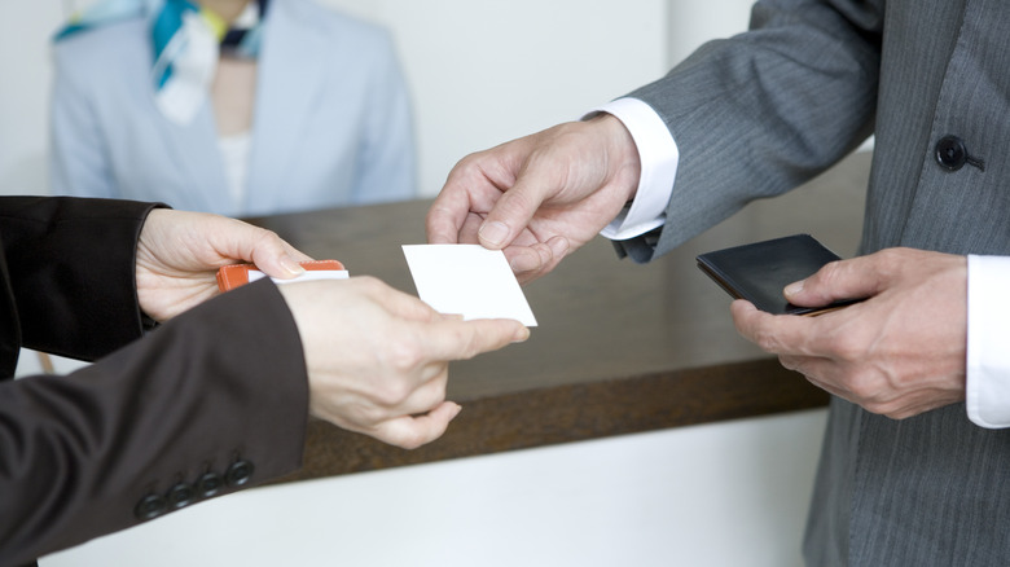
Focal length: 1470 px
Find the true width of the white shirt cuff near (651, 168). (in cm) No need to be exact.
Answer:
9
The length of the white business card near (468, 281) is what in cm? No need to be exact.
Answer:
9
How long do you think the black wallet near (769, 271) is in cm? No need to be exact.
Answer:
10
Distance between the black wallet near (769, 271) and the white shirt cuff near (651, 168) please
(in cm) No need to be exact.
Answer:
12
